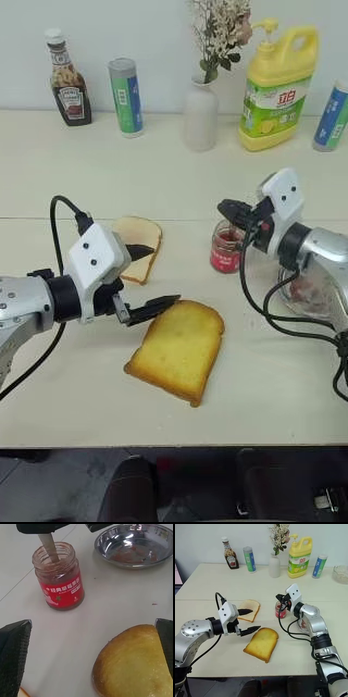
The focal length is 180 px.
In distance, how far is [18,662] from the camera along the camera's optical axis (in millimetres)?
78

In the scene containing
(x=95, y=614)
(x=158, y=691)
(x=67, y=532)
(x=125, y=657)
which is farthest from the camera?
(x=67, y=532)

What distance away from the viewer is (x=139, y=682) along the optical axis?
16.4cm

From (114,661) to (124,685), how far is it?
0.080 feet

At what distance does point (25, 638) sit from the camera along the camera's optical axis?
91 millimetres

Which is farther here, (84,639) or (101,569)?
(101,569)

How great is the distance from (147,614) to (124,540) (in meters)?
0.179

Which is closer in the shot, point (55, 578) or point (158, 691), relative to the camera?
point (158, 691)

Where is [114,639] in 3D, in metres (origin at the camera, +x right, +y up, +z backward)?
(0.030, -0.031, -0.197)

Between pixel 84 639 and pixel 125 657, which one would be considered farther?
pixel 84 639

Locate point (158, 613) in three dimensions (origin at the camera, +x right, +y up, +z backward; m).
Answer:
(0.091, -0.004, -0.235)

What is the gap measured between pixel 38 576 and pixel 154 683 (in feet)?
0.551

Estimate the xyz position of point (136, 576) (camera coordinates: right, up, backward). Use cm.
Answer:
(7.7, 5.3, -28.6)

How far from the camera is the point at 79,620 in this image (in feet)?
0.794

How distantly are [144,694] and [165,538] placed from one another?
0.266 metres

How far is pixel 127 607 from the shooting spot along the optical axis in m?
0.247

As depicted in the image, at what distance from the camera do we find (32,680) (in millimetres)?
195

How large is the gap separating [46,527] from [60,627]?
4.81 inches

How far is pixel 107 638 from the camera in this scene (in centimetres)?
21.9

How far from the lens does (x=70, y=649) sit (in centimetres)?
21.6

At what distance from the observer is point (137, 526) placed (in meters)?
0.347

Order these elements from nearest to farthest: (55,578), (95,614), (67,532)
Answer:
1. (55,578)
2. (95,614)
3. (67,532)

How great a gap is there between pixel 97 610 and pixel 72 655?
0.239ft
